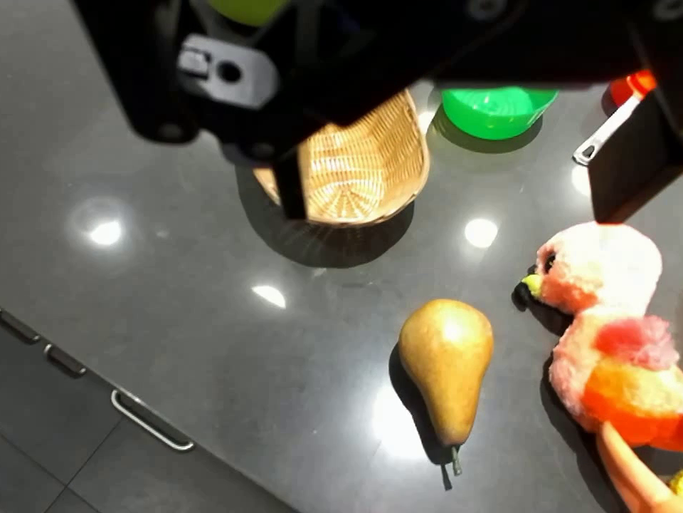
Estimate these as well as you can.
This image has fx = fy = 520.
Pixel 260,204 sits 485 mm from the camera.
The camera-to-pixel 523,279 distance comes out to 448 mm.
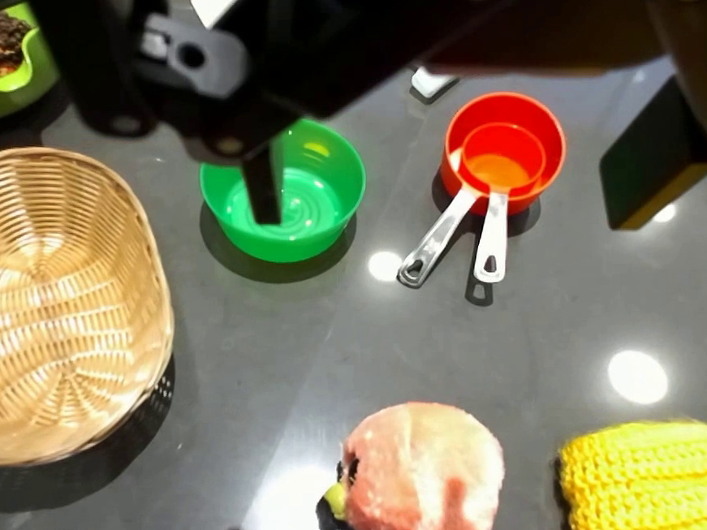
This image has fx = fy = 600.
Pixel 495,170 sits 531 mm from the camera.
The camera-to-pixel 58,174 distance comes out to 417 mm.
